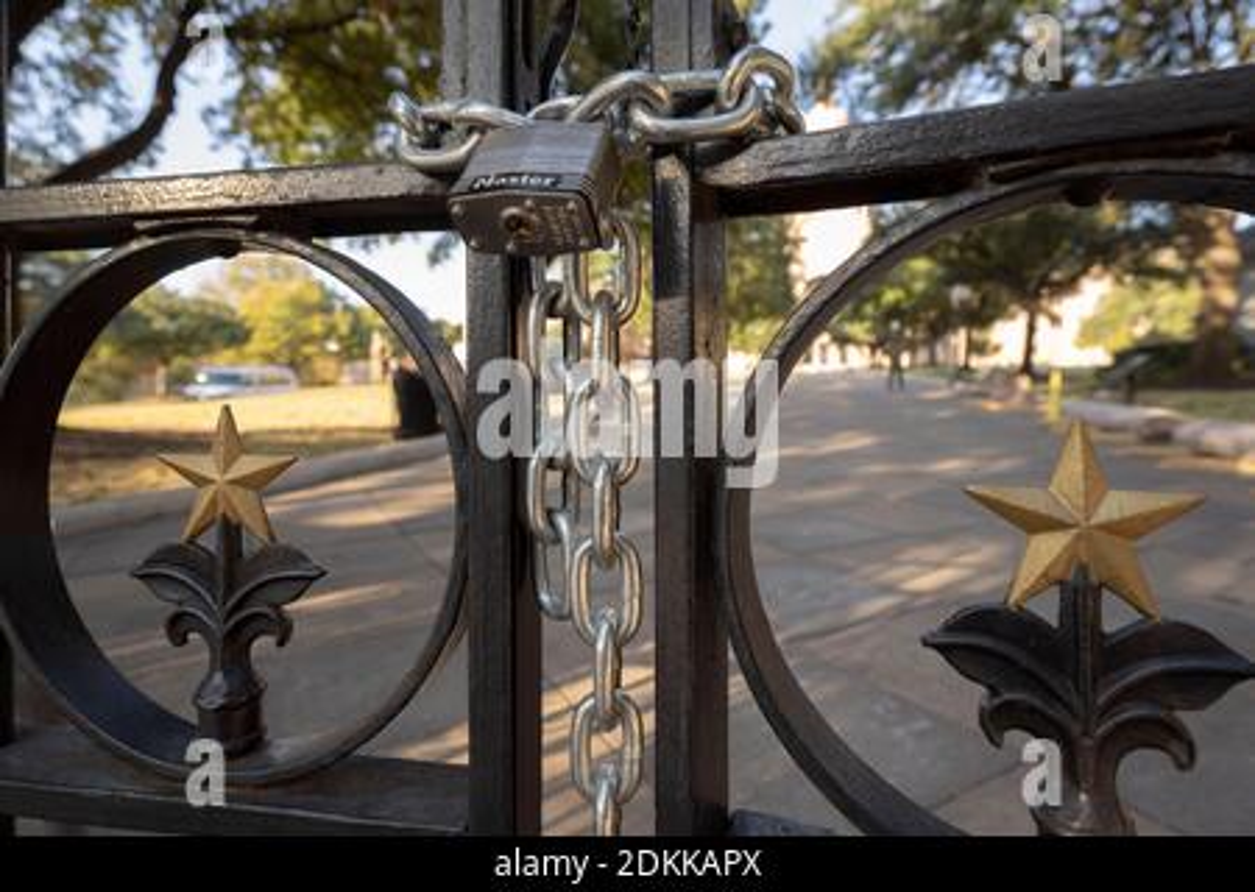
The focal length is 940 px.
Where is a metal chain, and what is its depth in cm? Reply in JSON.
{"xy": [601, 377], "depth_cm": 28.4}
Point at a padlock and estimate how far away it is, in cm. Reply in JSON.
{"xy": [539, 190], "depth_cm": 26.2}
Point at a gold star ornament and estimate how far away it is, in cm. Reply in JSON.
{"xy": [1083, 528], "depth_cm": 28.5}
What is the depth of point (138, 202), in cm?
31.8
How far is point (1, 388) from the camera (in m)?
0.32
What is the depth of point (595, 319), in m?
0.29
